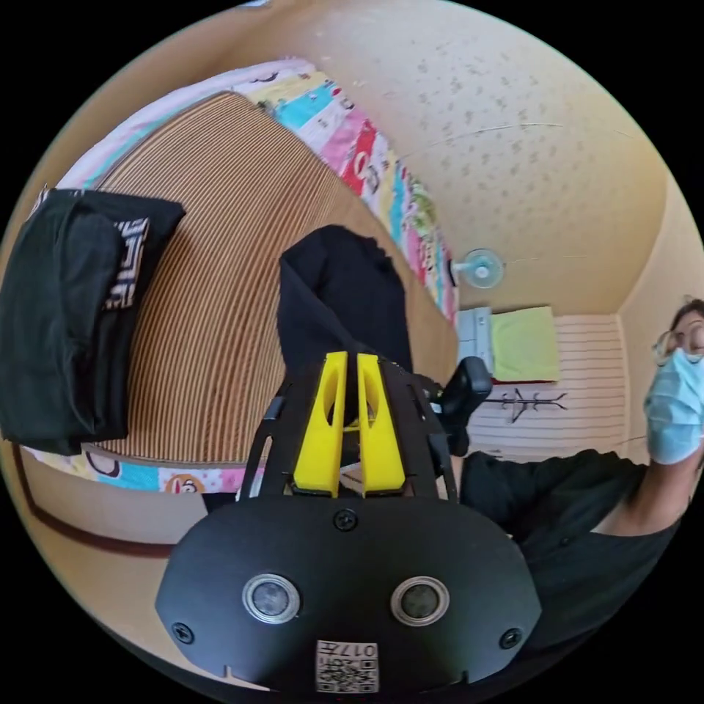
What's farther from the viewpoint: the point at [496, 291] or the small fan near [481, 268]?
the point at [496, 291]
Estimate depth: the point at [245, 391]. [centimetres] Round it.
30 centimeters
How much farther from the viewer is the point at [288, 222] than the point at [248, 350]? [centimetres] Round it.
5 centimeters
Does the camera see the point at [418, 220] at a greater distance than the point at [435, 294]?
nope
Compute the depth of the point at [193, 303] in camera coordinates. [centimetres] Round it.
24 centimeters
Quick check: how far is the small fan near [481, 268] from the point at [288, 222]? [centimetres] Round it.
144 centimeters
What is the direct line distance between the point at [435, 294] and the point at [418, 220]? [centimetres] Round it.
42 centimeters
